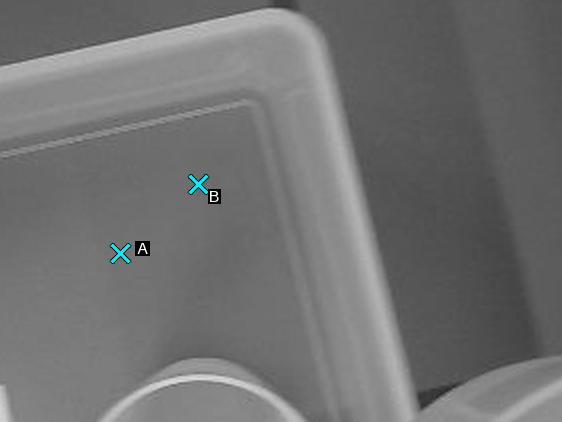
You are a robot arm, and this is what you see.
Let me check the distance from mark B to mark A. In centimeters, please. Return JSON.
{"result_cm": 4.2}
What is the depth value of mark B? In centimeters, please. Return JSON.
{"result_cm": 37.0}
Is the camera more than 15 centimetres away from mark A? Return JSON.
{"result": true}
